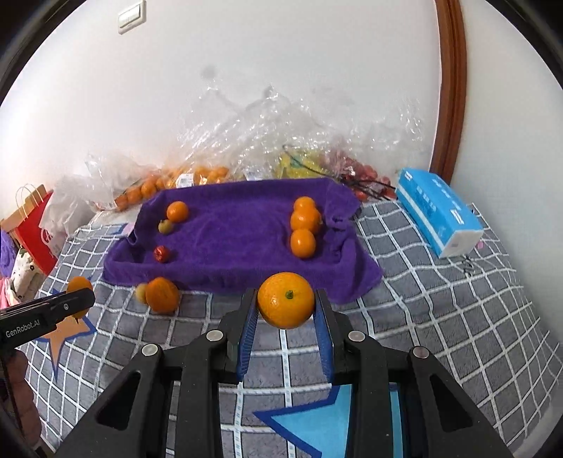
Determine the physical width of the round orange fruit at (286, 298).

Approximately 2.8cm.

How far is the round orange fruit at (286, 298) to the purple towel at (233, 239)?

Approximately 22.1cm.

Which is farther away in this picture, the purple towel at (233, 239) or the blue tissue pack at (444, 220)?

The purple towel.

